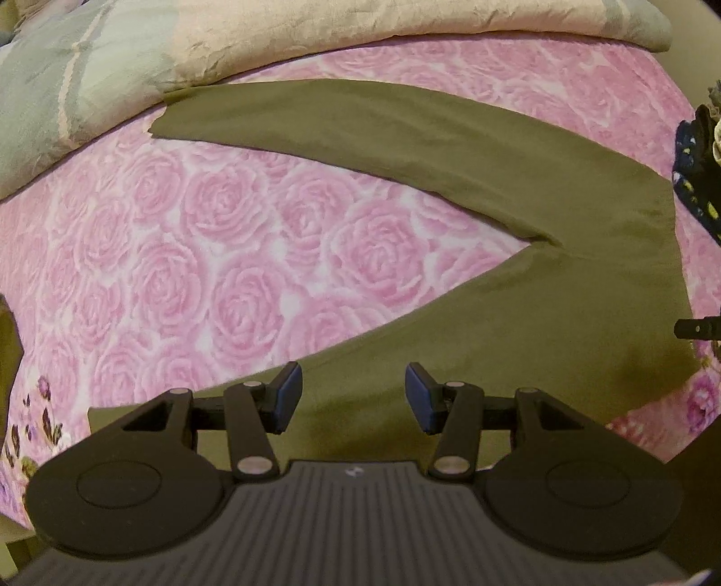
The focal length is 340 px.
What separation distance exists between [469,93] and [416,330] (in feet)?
1.14

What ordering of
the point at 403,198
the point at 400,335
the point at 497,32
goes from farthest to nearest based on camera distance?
the point at 497,32
the point at 403,198
the point at 400,335

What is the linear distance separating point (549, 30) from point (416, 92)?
1.234ft

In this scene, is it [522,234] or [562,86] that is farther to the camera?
[562,86]

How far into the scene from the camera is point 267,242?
1.198 feet

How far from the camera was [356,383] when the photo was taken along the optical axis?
1.018ft

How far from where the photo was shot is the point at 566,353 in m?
0.30

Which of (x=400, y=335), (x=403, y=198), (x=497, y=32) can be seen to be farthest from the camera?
(x=497, y=32)

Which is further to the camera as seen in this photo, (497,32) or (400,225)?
(497,32)

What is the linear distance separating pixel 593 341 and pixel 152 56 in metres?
0.74

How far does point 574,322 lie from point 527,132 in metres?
0.25

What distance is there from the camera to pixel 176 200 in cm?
39.1

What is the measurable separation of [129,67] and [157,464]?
616 mm

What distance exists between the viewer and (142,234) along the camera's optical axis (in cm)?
38.1

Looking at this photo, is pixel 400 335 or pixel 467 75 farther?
pixel 467 75

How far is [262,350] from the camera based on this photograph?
0.33 meters

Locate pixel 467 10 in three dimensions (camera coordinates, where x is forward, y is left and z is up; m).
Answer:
(0.385, -0.186, 0.456)

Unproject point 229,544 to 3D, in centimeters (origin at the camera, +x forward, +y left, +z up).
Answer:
(3.8, 2.0, -4.0)

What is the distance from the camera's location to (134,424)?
6.9 cm

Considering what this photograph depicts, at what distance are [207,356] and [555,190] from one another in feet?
1.48

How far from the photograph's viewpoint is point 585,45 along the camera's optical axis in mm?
428

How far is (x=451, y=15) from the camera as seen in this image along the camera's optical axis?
1.284 feet

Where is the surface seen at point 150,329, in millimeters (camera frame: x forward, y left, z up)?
(345, 242, -49)
